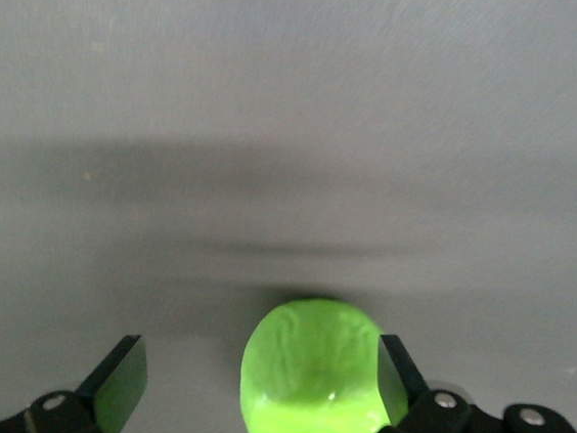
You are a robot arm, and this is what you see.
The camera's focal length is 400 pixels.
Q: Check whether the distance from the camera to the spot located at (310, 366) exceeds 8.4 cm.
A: Yes
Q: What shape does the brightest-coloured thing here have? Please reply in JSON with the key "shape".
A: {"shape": "rounded"}
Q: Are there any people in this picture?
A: No, none are visible.
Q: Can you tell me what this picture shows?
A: A shiny, bright green rounded object sits on a plain grey surface between the two black fingers of a gripper, with soft shadows behind it.
